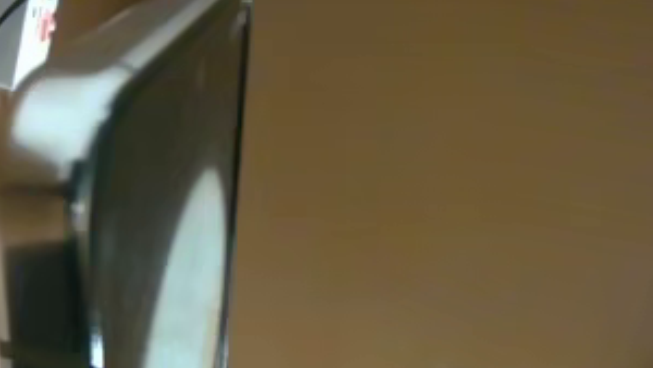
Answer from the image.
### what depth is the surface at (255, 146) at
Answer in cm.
89.9 cm.

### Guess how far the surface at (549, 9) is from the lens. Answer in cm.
83.7 cm.

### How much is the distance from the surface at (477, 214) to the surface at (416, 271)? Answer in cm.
10.4 cm.

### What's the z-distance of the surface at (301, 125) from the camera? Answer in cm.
88.7 cm.

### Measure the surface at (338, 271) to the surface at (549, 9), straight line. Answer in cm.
39.4 cm.

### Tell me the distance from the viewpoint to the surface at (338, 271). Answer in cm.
93.1 cm.

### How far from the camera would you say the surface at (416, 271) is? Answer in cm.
92.3 cm.

